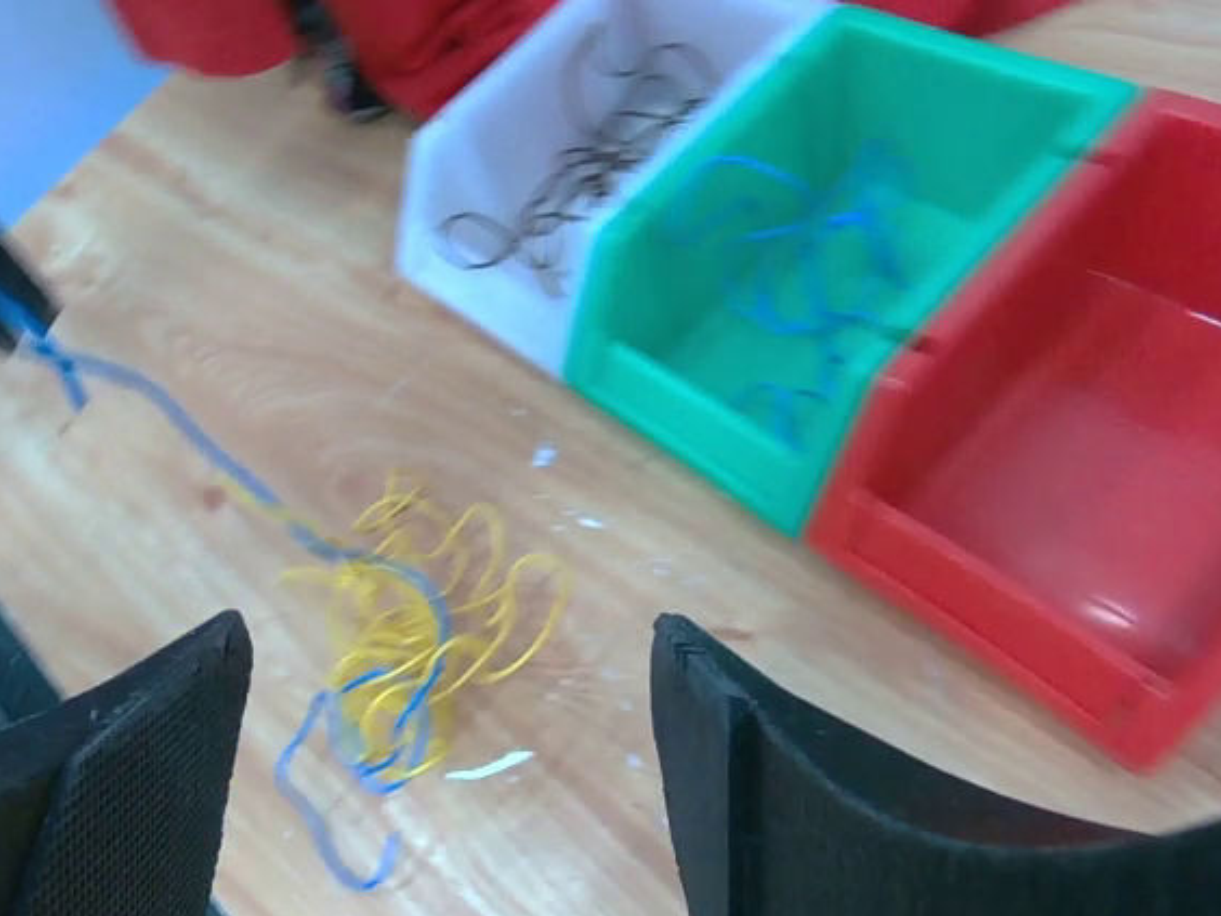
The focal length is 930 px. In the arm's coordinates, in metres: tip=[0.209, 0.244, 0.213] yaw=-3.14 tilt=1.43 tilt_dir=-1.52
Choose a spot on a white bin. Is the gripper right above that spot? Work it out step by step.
White bin: pixel (540, 150)
Where the gripper would land: (664, 871)
Error right in the image ≈ -0.023 m
Error up in the image ≈ 0.327 m
Image right, in the arm's axes = (cos(yaw), sin(yaw)) = (cos(-3.14), sin(-3.14)) = (-1.000, -0.002)
Image up, in the arm's axes = (-sin(yaw), cos(yaw)) = (0.002, -1.000)
Move = error right · image right + error up · image up = -0.023 · (-1.000, -0.002) + 0.327 · (0.002, -1.000) = (0.024, -0.327) m
Target = tip + move = (0.209, 0.244) + (0.024, -0.327) = (0.233, -0.083) m
Distance to move = √(0.024² + (-0.327)²) = 0.328 m
Lined up (within 0.02 m)? 0.328 ≥ 0.02, so no
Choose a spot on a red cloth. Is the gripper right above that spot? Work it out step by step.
Red cloth: pixel (425, 42)
Where the gripper would land: (664, 871)
Error right in the image ≈ -0.076 m
Error up in the image ≈ 0.403 m
Image right, in the arm's axes = (cos(yaw), sin(yaw)) = (cos(-3.14), sin(-3.14)) = (-1.000, -0.002)
Image up, in the arm's axes = (-sin(yaw), cos(yaw)) = (0.002, -1.000)
Move = error right · image right + error up · image up = -0.076 · (-1.000, -0.002) + 0.403 · (0.002, -1.000) = (0.077, -0.403) m
Target = tip + move = (0.209, 0.244) + (0.077, -0.403) = (0.286, -0.159) m
Distance to move = √(0.077² + (-0.403)²) = 0.410 m
Lined up (within 0.02 m)? 0.410 ≥ 0.02, so no
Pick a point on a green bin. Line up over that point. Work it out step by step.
Green bin: pixel (897, 96)
Where the gripper would land: (664, 871)
Error right in the image ≈ 0.128 m
Error up in the image ≈ 0.274 m
Image right, in the arm's axes = (cos(yaw), sin(yaw)) = (cos(-3.14), sin(-3.14)) = (-1.000, -0.002)
Image up, in the arm's axes = (-sin(yaw), cos(yaw)) = (0.002, -1.000)
Move = error right · image right + error up · image up = 0.128 · (-1.000, -0.002) + 0.274 · (0.002, -1.000) = (-0.127, -0.274) m
Target = tip + move = (0.209, 0.244) + (-0.127, -0.274) = (0.082, -0.030) m
Distance to move = √((-0.127)² + (-0.274)²) = 0.302 m
Lined up before moving (within 0.02 m)? 0.302 ≥ 0.02, so no
